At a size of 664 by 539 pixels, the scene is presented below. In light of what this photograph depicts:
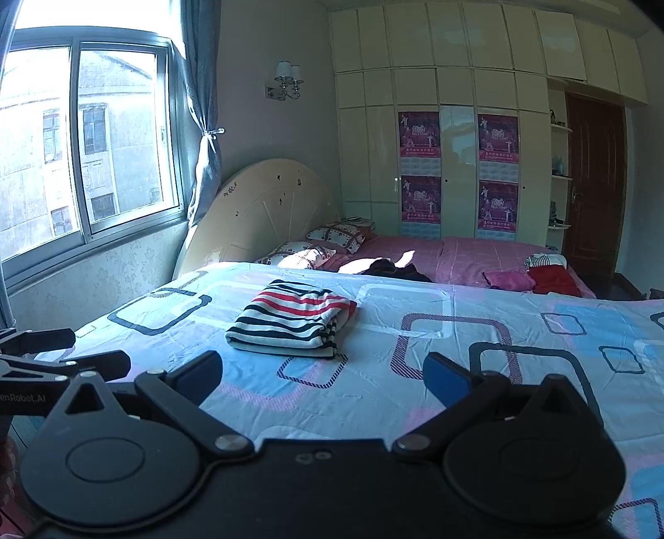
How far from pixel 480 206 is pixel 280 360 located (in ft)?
8.74

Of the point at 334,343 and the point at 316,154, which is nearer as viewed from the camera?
the point at 334,343

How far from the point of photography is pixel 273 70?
1.77 metres

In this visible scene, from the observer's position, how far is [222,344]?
0.63 metres

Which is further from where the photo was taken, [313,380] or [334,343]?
[334,343]

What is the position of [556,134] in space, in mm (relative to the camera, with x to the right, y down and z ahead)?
(2344, -1518, 2222)

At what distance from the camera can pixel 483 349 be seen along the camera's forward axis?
0.53 metres

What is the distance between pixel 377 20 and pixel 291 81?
146.5 centimetres

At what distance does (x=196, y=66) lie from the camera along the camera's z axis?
3.678ft

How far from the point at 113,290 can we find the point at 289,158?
1541 millimetres

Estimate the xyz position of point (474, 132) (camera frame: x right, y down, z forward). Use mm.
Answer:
(1339, -1366, 2327)

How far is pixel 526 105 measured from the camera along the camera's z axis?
201.0 centimetres

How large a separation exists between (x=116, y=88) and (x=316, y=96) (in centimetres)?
181.6

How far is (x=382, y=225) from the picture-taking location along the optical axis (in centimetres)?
301.7

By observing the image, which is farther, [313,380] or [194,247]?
[194,247]

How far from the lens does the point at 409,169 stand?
2708 millimetres

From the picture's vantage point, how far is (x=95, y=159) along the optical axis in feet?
3.16

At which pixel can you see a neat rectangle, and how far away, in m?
(293, 319), 0.632 m
